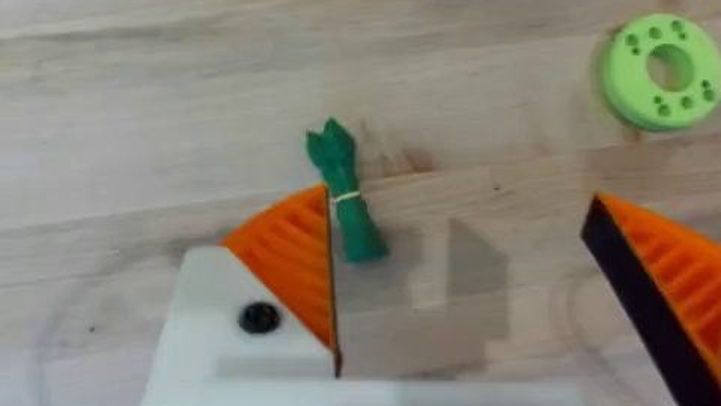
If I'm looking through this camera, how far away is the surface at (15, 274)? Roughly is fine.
The surface at (15, 274) sits about 36 centimeters away.
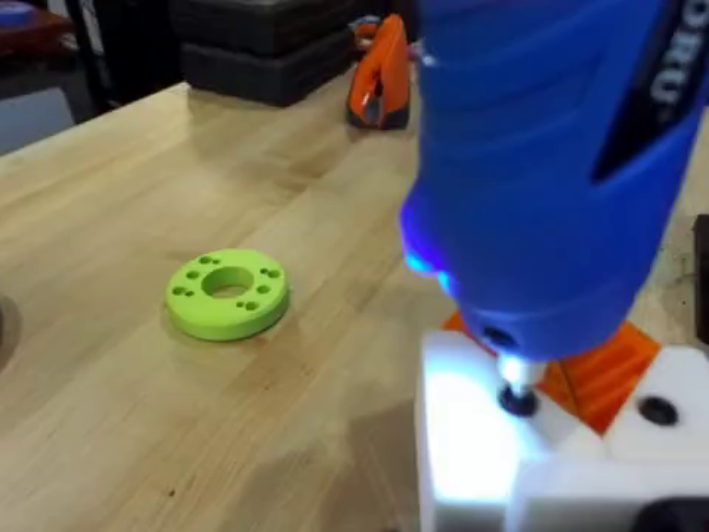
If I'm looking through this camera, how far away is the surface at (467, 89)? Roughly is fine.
The surface at (467, 89) sits about 9 centimeters away.
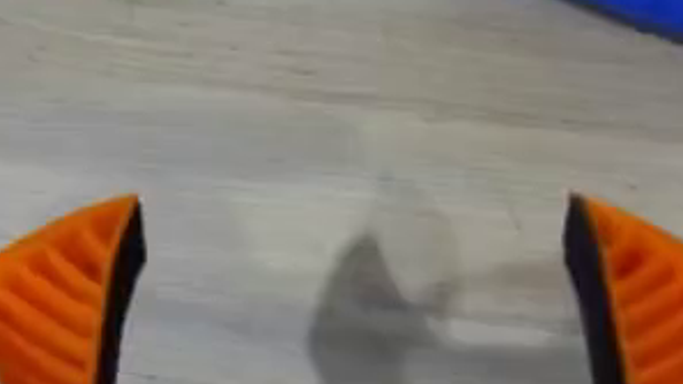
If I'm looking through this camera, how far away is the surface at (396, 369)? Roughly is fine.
The surface at (396, 369) sits about 38 centimeters away.
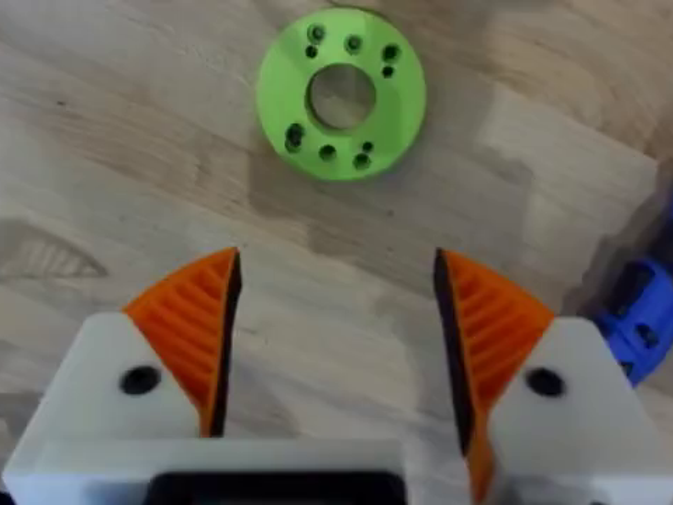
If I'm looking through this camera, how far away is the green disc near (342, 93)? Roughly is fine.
The green disc near (342, 93) sits about 28 centimeters away.
